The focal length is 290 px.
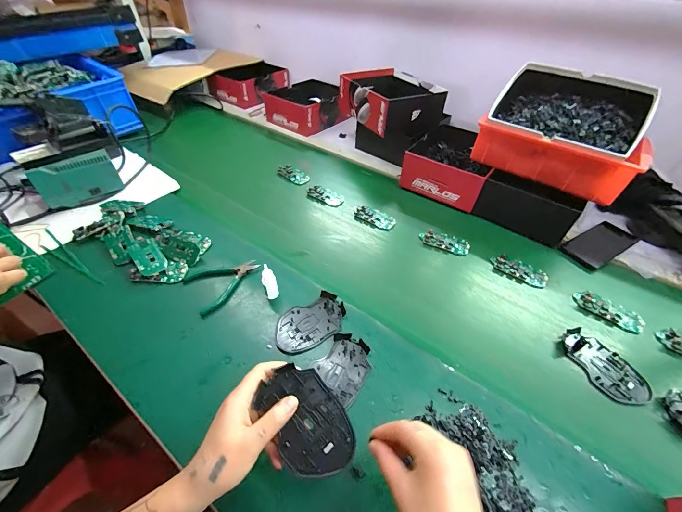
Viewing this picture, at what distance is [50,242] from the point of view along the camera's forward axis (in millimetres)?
605

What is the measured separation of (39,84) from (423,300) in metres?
1.14

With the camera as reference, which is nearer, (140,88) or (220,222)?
(220,222)

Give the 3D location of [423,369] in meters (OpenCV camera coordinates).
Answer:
(0.119, 0.163, 0.425)

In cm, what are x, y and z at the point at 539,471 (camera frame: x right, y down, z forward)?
(23.2, 25.2, 34.4)

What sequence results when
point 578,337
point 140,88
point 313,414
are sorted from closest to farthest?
point 313,414 < point 578,337 < point 140,88

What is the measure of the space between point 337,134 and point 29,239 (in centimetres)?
80.2

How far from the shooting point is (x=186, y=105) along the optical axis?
1.04 m

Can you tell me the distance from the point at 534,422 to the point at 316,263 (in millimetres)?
403

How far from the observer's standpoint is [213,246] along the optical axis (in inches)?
22.97

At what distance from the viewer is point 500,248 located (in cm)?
61.8

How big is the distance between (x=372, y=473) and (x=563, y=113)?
2.347ft

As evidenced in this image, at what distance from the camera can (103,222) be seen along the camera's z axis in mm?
605

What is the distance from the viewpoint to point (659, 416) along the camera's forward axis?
0.40m

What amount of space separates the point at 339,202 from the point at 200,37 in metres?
1.24

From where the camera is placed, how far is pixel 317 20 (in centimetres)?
102.7

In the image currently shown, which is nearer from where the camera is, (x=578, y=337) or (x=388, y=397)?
(x=388, y=397)

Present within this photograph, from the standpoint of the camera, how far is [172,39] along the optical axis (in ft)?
4.38

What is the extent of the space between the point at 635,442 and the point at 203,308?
621 millimetres

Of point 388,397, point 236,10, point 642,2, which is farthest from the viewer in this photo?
point 236,10

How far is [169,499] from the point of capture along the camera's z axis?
0.27 m

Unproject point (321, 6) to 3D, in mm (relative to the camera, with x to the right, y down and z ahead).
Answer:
(-65, -830, 982)

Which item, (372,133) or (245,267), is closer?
(245,267)
